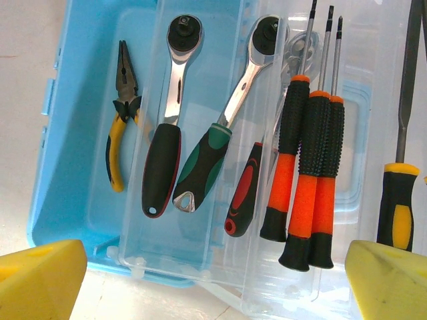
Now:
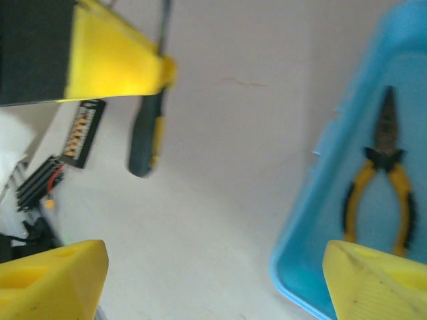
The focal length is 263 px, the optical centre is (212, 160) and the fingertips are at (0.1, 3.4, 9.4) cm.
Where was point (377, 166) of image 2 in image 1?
[124, 116]
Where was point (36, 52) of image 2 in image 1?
out of view
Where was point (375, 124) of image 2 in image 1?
[116, 77]
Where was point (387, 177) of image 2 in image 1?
[136, 124]
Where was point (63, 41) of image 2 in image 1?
out of view
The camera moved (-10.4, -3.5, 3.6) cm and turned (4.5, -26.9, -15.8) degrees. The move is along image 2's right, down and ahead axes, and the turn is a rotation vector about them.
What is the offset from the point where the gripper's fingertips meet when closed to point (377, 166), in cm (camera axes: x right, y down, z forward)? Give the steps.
Same point in image 1: (124, 116)
Lens distortion: small
Corrected for the turn = (124, 116) rotated by (-4.5, 26.9, 15.8) degrees = (261, 134)
Parallax in x = 261 - 377 = -116 px
Pixels from centre = 261 - 212 = 49 px
Depth = (focal length · move right - pixels from centre · move ahead) / parallax = (263 · (-10.4) - 49 · 3.6) / (-116) = (-2735.2 - 176.4) / (-116) = -2911.6 / (-116) = 25.1 cm
Right of the camera ≈ 15.9 cm
Down from the camera ≈ 0.6 cm
From the fingertips = (right, down, depth) - fingertips = (15.9, 0.6, 25.1) - (0.1, 3.4, 9.4) = (15.8, -2.8, 15.7) cm
Is that point where the fingertips would close? no
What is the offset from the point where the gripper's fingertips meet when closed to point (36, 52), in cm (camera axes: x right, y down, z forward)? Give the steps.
Same point in image 1: out of view, so can't triangulate
Depth ≈ 10.2 cm
Right of the camera = (x - centre x) · depth / focal length = (36 - 212) · 10.2 / 263 = -6.8 cm
Down from the camera = (y - centre y) · depth / focal length = (52 - 160) · 10.2 / 263 = -4.2 cm
From the fingertips = (right, down, depth) - fingertips = (-6.8, -4.2, 10.2) - (0.1, 3.4, 9.4) = (-6.9, -7.6, 0.8) cm
Is that point where the fingertips would close? no
